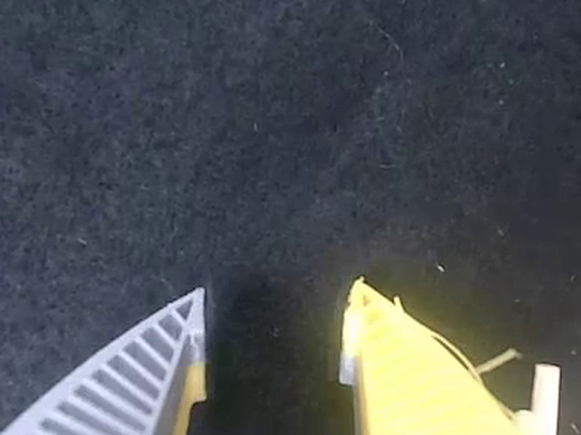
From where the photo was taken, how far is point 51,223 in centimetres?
13.6

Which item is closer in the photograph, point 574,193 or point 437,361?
point 437,361

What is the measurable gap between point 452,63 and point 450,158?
0.02 m

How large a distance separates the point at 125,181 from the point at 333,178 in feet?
0.14

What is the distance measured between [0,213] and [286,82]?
0.06 m

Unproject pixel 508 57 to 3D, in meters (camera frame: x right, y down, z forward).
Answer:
(0.045, -0.033, 0.138)

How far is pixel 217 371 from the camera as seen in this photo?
5.42 inches

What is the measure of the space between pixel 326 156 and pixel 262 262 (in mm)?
25

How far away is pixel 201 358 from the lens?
0.12m

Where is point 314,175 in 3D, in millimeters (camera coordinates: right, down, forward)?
(5, -9, 137)

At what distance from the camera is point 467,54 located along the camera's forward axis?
138 millimetres

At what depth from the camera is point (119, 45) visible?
0.14 meters

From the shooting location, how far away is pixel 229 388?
13.8 centimetres

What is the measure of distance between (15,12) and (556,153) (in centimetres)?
11.3

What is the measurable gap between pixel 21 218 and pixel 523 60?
107 mm

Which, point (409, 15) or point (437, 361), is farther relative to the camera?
point (409, 15)

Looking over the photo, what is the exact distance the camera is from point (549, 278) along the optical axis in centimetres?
13.9

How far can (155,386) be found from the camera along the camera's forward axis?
0.334 feet

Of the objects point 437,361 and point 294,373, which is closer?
point 437,361

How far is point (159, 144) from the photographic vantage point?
13.6cm

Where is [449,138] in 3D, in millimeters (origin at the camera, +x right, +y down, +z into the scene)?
(33, -16, 138)
